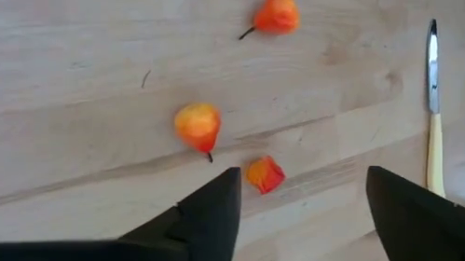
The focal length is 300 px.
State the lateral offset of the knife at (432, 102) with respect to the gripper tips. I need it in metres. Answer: 0.175m to the right
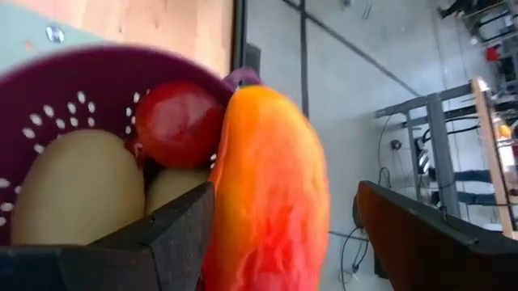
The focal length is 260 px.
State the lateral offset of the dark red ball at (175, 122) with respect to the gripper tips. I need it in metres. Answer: 0.053m to the left
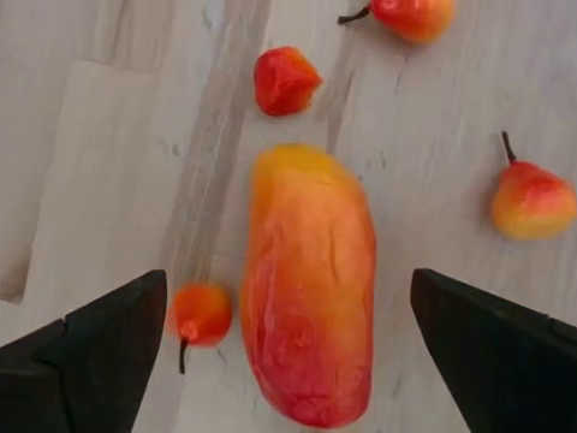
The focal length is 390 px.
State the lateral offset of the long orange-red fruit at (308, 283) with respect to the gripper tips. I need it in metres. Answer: 0.011m to the right
